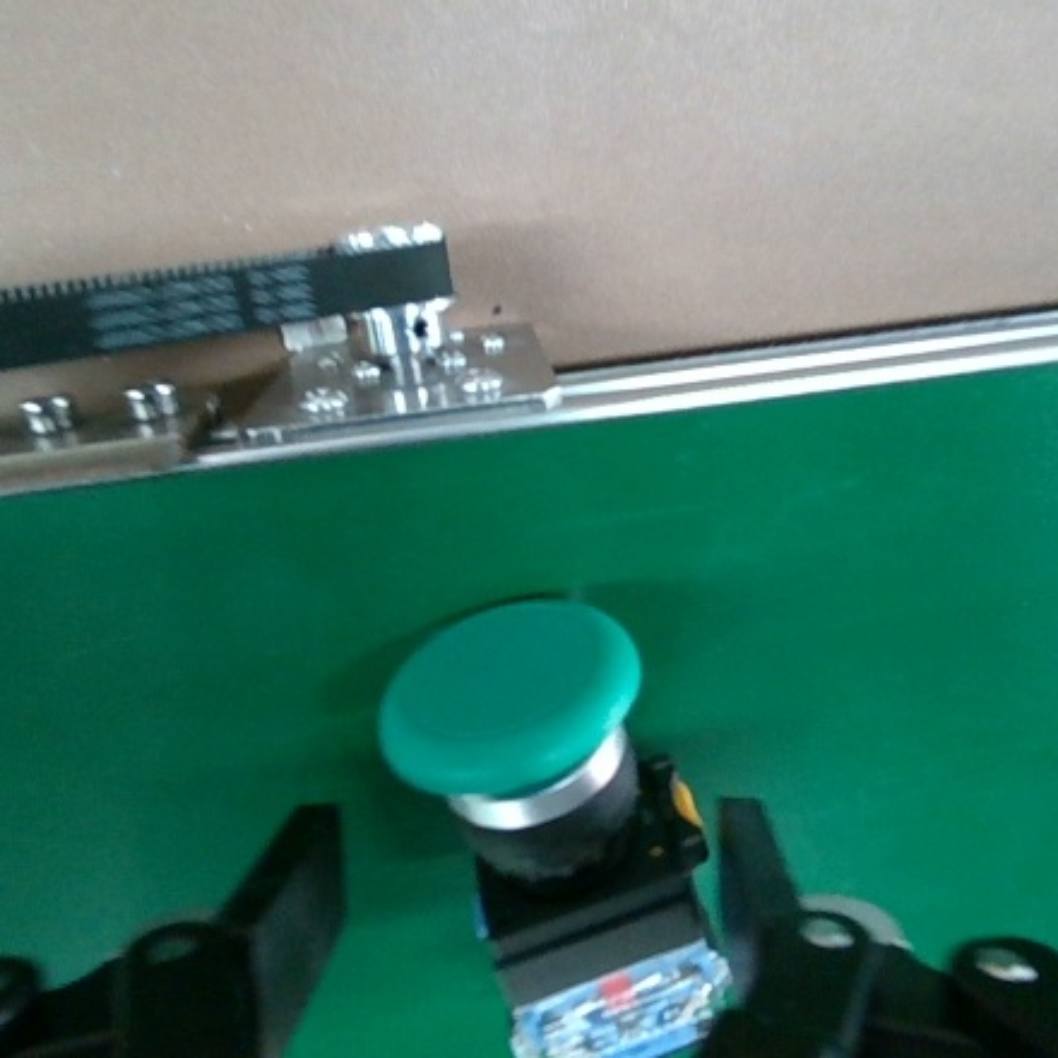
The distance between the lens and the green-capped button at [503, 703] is 5.5 inches.
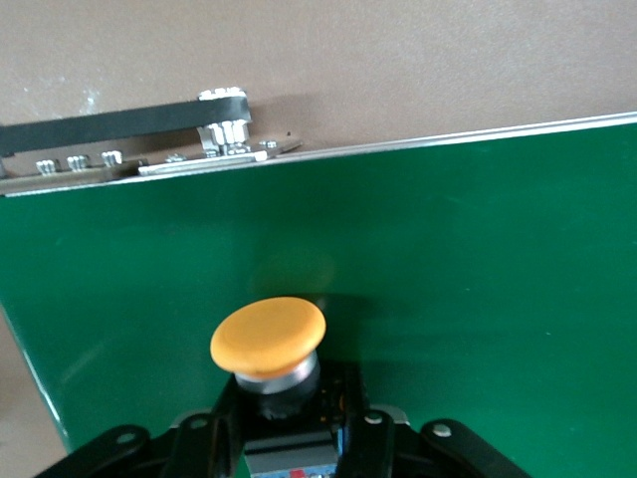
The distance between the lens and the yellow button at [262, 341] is 5.1 inches.
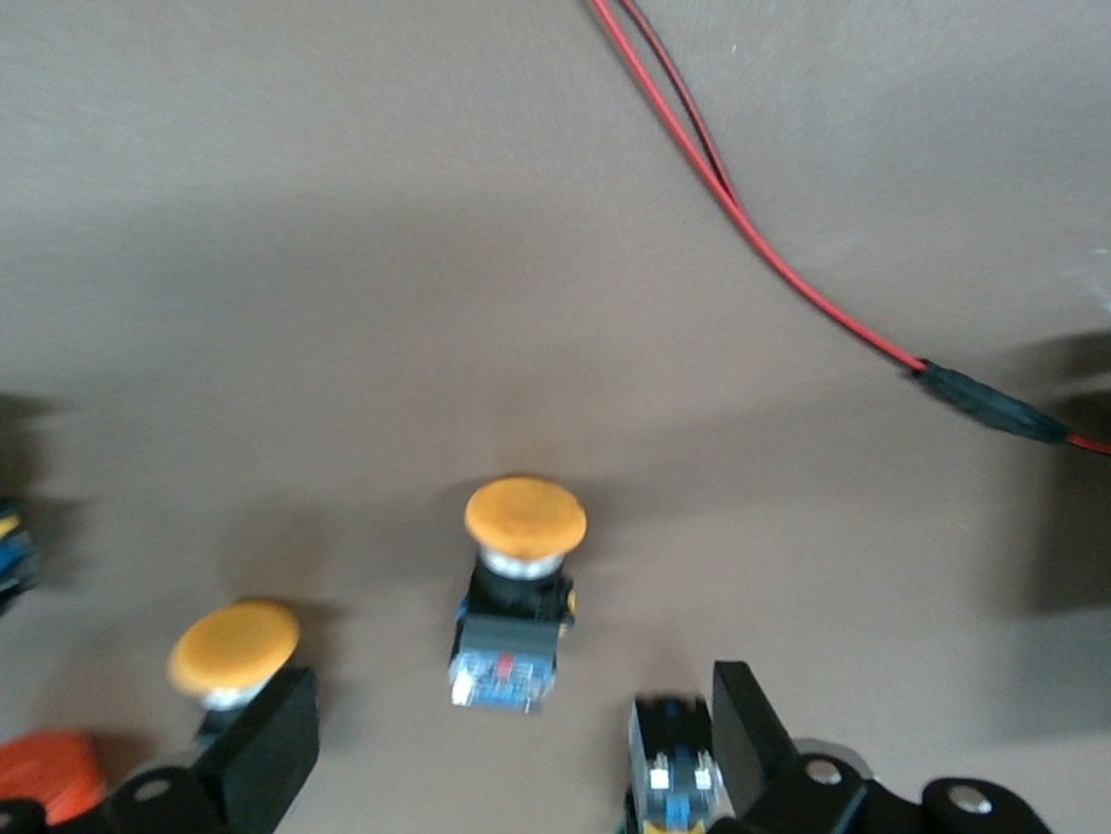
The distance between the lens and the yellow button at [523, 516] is 8.4 inches.
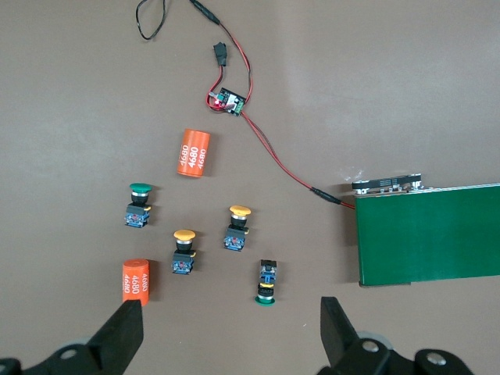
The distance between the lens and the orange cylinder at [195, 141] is 20.6 inches.
